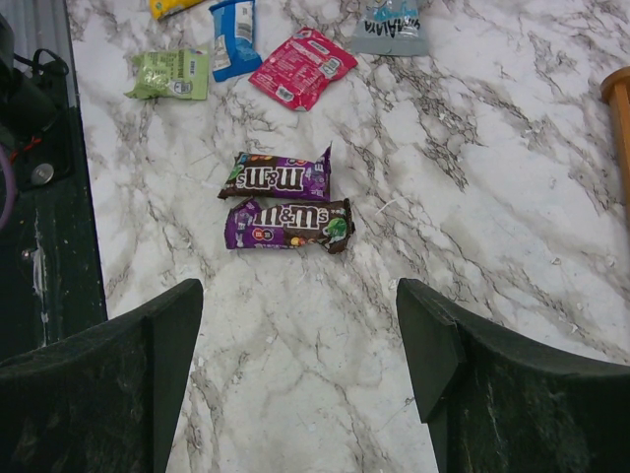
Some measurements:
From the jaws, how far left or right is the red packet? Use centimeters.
1.5 centimeters to the left

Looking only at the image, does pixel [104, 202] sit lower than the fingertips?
No

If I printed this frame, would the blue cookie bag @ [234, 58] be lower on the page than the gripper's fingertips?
No

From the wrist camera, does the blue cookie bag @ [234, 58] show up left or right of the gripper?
Left

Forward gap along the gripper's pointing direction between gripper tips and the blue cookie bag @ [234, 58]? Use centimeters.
About 38.4 centimeters

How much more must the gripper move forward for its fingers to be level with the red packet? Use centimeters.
About 35.2 centimeters

